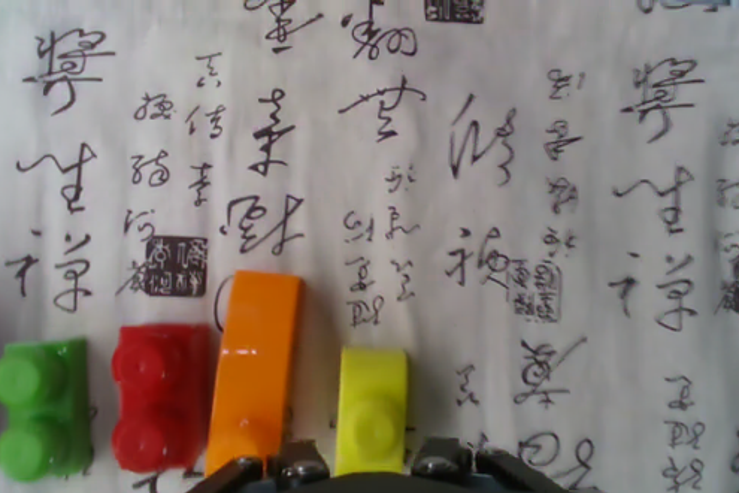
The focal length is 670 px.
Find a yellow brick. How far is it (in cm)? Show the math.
Pixel: (372, 393)
Edges: (339, 410), (405, 414)
Span in the image = √((405 - 339)² + (414 - 410)²) = 66 px
Physical span ≈ 2.9 cm
Distance from the camera = focal length · physical span / span in the image = 670 · 2.9 / 66 = 29.4 cm
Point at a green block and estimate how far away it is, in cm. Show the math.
Pixel: (41, 383)
Edges: (37, 343), (45, 475)
Span in the image = √((45 - 37)² + (475 - 343)²) = 132 px
Physical span ≈ 5.8 cm
Distance from the camera = focal length · physical span / span in the image = 670 · 5.8 / 132 = 29.4 cm
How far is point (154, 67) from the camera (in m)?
0.343
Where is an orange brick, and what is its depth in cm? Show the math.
Pixel: (253, 375)
Edges: (216, 370), (289, 380)
Span in the image = √((289 - 216)² + (380 - 370)²) = 74 px
Physical span ≈ 3.3 cm
Distance from the camera = focal length · physical span / span in the image = 670 · 3.3 / 74 = 29.9 cm
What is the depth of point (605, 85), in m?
0.354
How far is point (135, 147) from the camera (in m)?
0.341
